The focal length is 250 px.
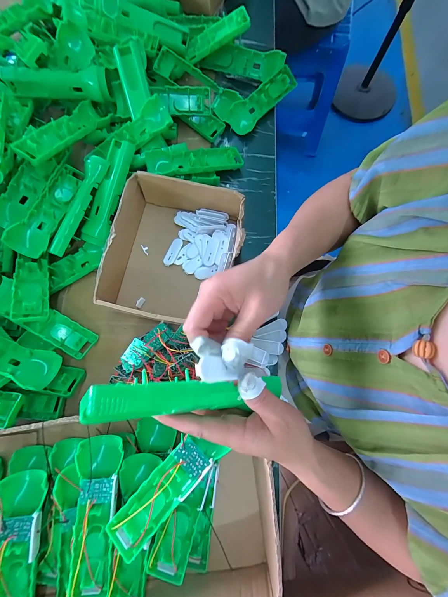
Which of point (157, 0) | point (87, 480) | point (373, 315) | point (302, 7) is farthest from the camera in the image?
point (302, 7)

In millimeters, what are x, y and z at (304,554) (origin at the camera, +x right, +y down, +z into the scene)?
(155, 493, 489)

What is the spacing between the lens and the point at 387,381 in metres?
0.23

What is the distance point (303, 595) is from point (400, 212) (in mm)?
423

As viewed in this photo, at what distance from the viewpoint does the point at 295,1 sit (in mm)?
731

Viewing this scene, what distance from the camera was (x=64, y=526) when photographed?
293mm

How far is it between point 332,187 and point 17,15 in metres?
0.65

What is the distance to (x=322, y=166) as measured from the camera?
1.48 m

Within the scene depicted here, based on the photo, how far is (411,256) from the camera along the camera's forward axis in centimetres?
21.4

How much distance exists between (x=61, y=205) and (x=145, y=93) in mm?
222

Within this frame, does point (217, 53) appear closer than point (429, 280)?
No

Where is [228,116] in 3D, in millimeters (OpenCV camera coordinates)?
(8, -330, 461)

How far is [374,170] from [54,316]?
0.44 metres

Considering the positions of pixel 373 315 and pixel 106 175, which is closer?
pixel 373 315

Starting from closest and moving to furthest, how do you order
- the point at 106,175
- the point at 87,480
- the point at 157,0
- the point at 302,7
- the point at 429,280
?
1. the point at 429,280
2. the point at 87,480
3. the point at 106,175
4. the point at 157,0
5. the point at 302,7

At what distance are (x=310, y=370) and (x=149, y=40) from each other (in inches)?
23.61

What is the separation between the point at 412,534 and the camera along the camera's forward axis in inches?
8.45

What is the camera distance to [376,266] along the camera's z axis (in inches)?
9.49

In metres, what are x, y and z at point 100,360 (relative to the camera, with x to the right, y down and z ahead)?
(-0.188, 0.094, 0.388)

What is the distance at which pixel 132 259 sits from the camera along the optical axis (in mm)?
409

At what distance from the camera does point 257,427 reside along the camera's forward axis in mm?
210

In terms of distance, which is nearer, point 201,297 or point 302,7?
point 201,297

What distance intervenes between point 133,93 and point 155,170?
0.12 metres
